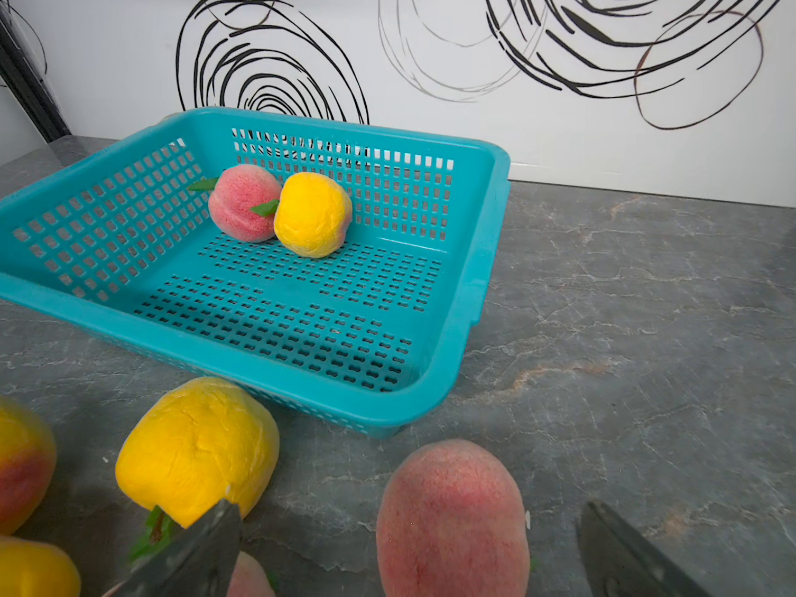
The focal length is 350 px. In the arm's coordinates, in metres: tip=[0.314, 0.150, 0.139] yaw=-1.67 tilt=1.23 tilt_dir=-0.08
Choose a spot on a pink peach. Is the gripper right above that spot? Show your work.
Pink peach: at (451, 516)
Where the gripper would land: (431, 541)
Error right in the picture ≈ 0.009 m
Error up in the picture ≈ 0.008 m
Picture right, in the arm's axes = (cos(yaw), sin(yaw)) = (cos(-1.67), sin(-1.67)) = (-0.099, -0.995)
Picture up, in the arm's axes = (-sin(yaw), cos(yaw)) = (0.995, -0.099)
Move = error right * picture right + error up * picture up = 0.009 * (-0.099, -0.995) + 0.008 * (0.995, -0.099) = (0.007, -0.010) m
Goal = tip + move = (0.314, 0.150) + (0.007, -0.010) = (0.321, 0.140) m
Length of the move = sqrt(0.007^2 + (-0.010)^2) = 0.012 m
Lined up (within 0.02 m)? 0.012 < 0.02, so yes
